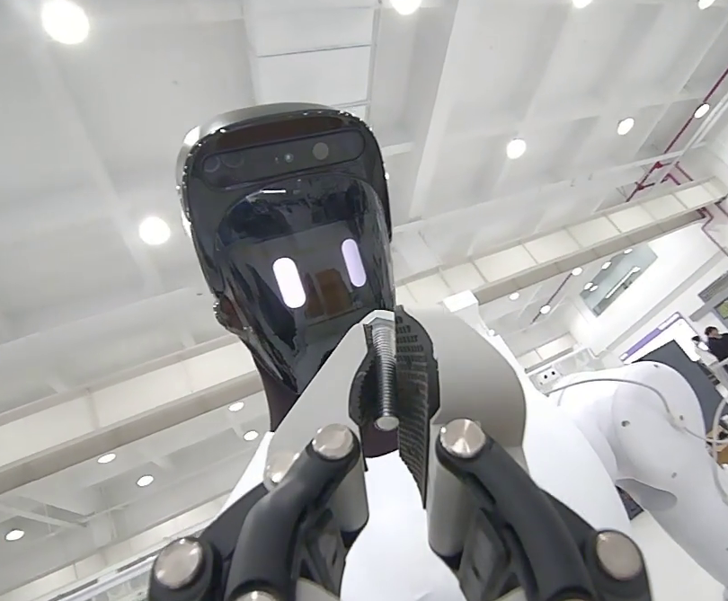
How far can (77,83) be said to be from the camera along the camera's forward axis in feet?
11.29

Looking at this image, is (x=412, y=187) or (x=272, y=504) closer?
(x=272, y=504)

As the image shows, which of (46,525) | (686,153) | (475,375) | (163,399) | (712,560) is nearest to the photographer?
(475,375)

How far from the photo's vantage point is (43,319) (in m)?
4.76

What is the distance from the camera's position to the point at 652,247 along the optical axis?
276.82 inches

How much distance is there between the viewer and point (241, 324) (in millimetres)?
342

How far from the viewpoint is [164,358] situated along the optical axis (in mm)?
5656

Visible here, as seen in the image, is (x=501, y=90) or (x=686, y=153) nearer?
(x=501, y=90)

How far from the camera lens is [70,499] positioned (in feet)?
19.77

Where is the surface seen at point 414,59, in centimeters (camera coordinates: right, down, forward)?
(46.5, -233.9, 431.0)

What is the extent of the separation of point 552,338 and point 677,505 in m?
7.35

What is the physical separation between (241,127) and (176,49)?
12.756 ft

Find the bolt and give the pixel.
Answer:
(382, 375)

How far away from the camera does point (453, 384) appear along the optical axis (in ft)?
0.32

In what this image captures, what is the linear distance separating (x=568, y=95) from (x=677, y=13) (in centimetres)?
158.9

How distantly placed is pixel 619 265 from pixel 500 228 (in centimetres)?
256.9

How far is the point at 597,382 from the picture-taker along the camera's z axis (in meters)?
0.39

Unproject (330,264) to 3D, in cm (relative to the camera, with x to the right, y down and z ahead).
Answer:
(-2.8, -2.5, 33.2)
